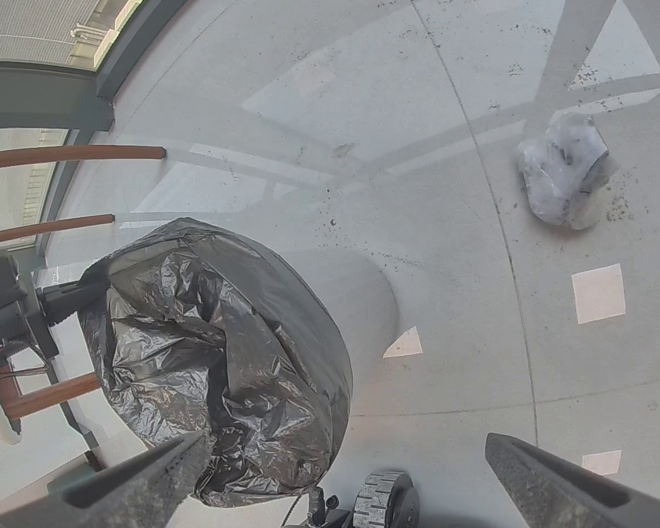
- depth offset point (x=379, y=224) relative to point (x=457, y=131): 0.065 metres
- depth offset point (x=322, y=108) relative to point (x=260, y=306): 0.235 metres
- depth offset point (x=215, y=190) relative to point (x=463, y=445): 0.170 metres
